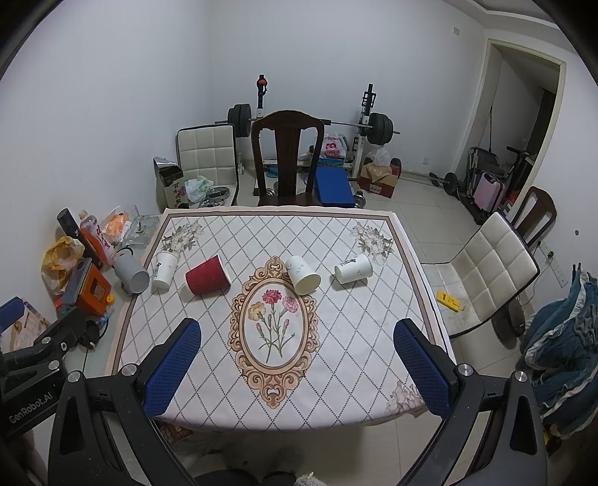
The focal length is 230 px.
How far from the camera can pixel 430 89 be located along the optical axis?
171.3cm

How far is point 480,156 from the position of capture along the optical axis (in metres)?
2.031

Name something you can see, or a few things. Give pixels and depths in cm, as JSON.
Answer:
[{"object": "white padded chair", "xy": [486, 269], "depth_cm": 83.9}]

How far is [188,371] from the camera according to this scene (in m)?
0.433

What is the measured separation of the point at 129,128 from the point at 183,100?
662 mm

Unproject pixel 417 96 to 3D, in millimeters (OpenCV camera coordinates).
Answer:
(1287, -1698, 1798)

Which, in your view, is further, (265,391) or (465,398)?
(265,391)

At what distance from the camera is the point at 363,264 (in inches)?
23.30

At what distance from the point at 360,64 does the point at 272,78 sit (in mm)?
852

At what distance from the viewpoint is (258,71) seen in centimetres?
158.1

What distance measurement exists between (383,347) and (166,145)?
1485mm

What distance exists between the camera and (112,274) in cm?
58.8

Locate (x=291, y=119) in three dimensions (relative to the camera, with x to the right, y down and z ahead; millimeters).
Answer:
(-35, -756, 1143)

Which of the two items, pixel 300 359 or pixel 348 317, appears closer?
pixel 300 359

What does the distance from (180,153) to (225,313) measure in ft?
4.139

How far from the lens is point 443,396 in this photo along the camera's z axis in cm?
6.1

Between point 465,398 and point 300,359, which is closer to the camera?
point 465,398

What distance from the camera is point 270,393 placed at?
16.62 inches
